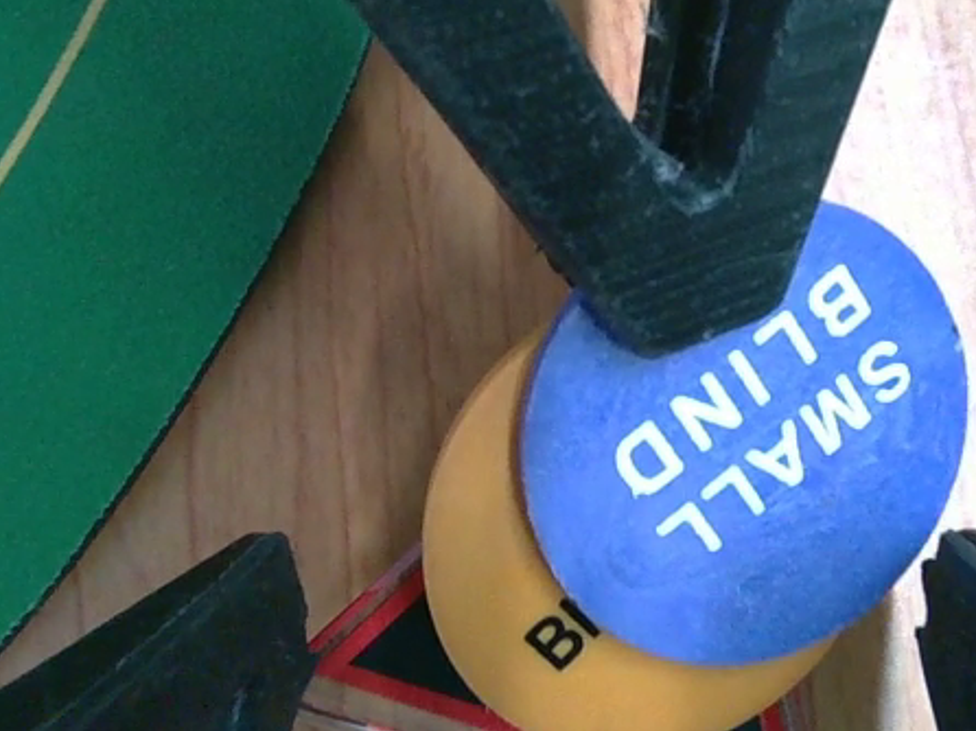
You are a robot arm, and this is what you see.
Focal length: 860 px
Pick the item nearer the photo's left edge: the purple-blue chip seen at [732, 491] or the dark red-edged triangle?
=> the dark red-edged triangle
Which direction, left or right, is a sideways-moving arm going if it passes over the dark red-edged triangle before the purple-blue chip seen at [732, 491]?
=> right
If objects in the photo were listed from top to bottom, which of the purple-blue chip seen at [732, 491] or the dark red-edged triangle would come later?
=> the dark red-edged triangle
